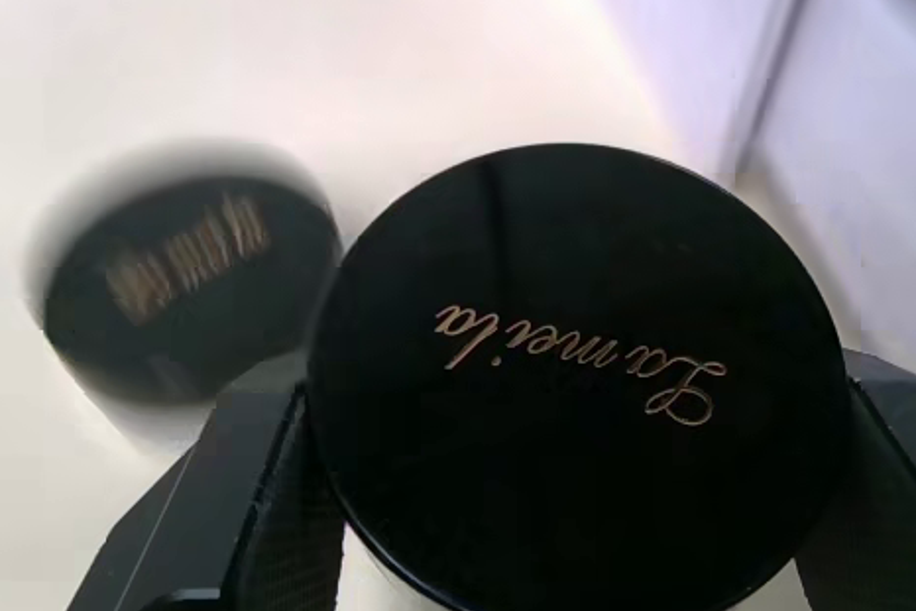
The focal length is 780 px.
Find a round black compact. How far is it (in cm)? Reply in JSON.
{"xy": [582, 401], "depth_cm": 7.2}
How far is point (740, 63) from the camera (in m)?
0.158
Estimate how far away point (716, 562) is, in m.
0.065
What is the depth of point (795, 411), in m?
0.071
